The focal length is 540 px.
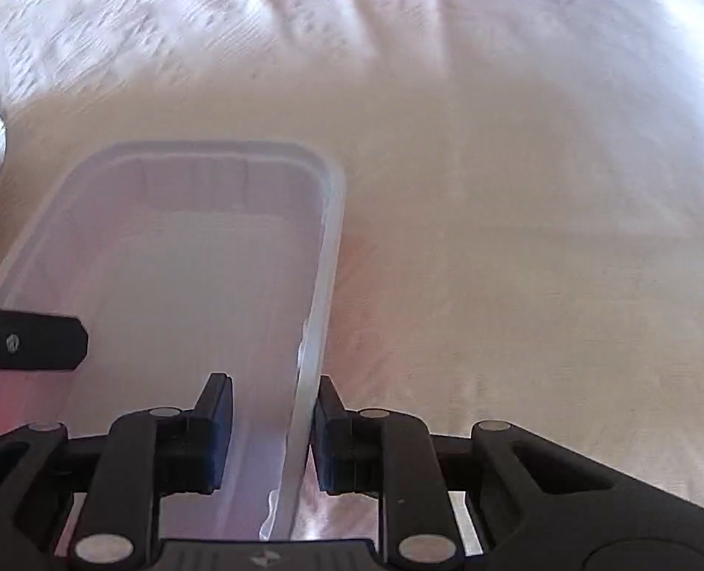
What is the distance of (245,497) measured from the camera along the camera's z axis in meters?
0.146

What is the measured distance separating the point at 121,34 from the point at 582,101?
274 mm

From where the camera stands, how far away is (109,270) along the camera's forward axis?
0.181m

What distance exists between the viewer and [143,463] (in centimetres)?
7.3

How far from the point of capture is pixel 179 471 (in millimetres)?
89

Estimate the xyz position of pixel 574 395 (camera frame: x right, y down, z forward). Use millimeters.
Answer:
(81, 40, 186)

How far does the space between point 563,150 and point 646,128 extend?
0.055 meters

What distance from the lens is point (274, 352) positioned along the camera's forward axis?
17.0cm

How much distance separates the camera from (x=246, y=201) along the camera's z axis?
19.1cm

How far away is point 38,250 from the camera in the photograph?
159 millimetres

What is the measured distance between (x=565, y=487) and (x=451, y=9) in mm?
293

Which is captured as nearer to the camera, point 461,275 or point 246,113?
point 461,275

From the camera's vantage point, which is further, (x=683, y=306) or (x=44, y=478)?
(x=683, y=306)

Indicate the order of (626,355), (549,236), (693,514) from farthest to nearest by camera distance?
(549,236), (626,355), (693,514)

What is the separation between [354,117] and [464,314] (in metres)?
0.110

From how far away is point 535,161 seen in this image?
0.780ft

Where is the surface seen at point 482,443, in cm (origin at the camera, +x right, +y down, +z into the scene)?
(2.2, 2.6, 8.6)

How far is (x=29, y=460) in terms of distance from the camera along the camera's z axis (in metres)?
0.069

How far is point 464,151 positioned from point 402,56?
7.2 centimetres

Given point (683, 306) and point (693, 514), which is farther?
point (683, 306)

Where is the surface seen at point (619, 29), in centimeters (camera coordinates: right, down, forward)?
(17.1, -15.1, 28.5)

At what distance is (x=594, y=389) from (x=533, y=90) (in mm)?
154

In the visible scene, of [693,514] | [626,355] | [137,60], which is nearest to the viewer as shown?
[693,514]
